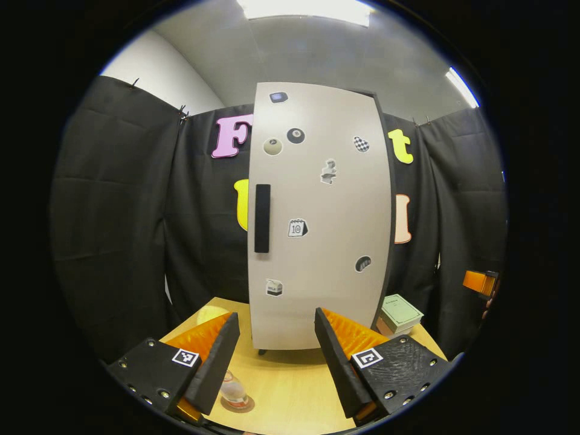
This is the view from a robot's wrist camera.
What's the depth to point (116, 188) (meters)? around 0.765 m
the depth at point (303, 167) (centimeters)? around 46.9 cm
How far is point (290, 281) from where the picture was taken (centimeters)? around 46.5 cm
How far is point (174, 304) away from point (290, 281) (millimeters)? around 1234 mm
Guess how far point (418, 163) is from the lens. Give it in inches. around 38.6 in
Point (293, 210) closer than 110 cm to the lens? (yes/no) yes
